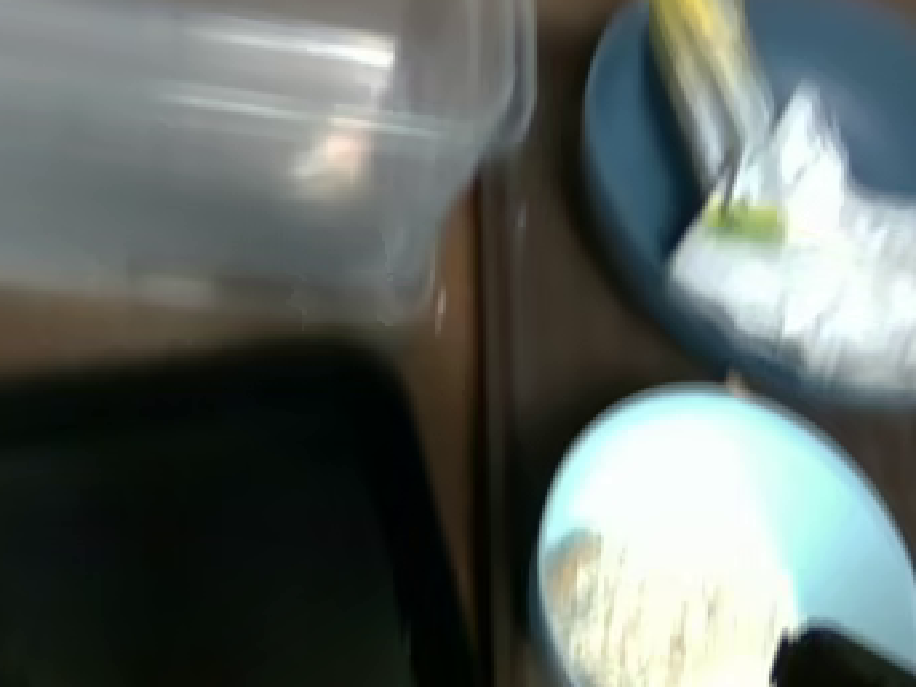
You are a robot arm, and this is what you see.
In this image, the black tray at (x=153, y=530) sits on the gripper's left.
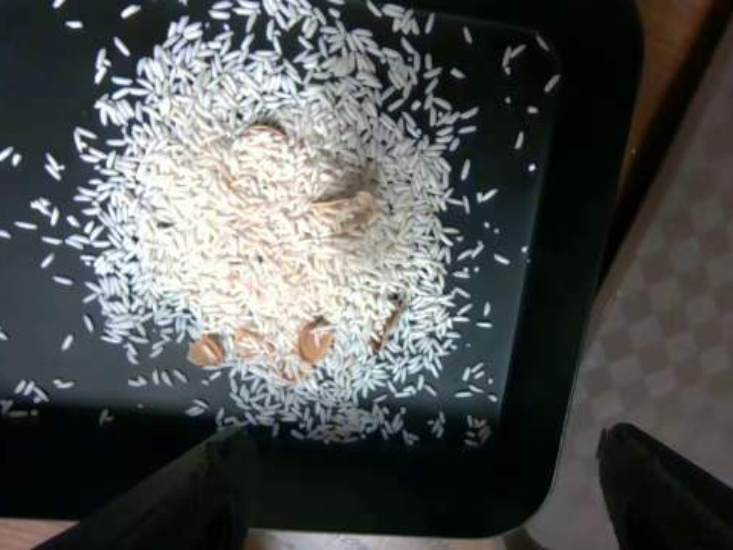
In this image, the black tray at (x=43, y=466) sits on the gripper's left.
